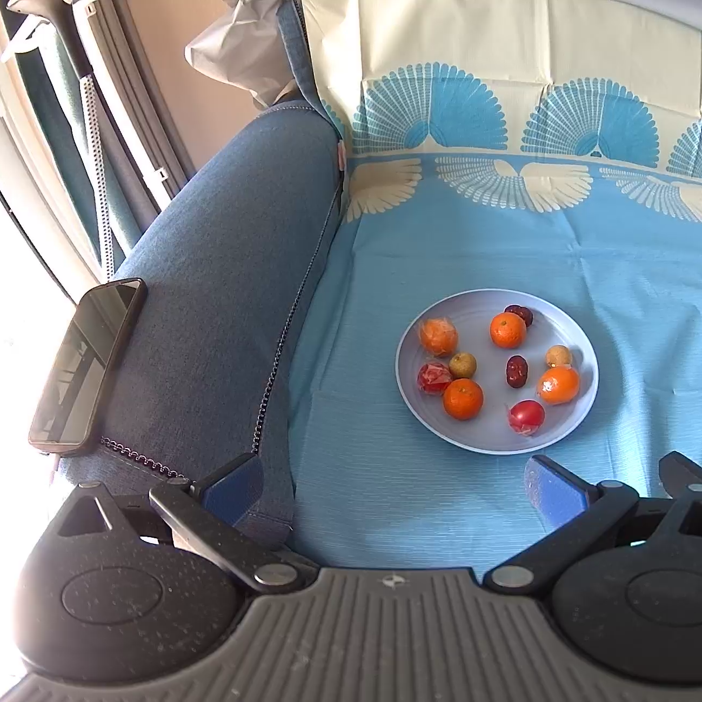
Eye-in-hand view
Which would a vertical shutter slit moving right-to-left across the frame expose first, the phone or the plastic-wrapped red fruit at pixel [527, 415]?
the plastic-wrapped red fruit

To drag the plastic-wrapped red fruit at pixel [527, 415] away from the phone, should I pull it rightward in the picture?
yes

Under the convention that brightness falls off with distance from the lens in a depth image, which object shows up more brightly, the plastic-wrapped red fruit at pixel [527, 415] or the phone?
the phone

Which would you need a smaller bag to carry, the plastic-wrapped red fruit at pixel [527, 415] or the plate at pixel [469, 310]?
the plastic-wrapped red fruit

Would the claim that the plate at pixel [469, 310] is smaller than the plastic-wrapped red fruit at pixel [527, 415] be incorrect for the real objects?
yes

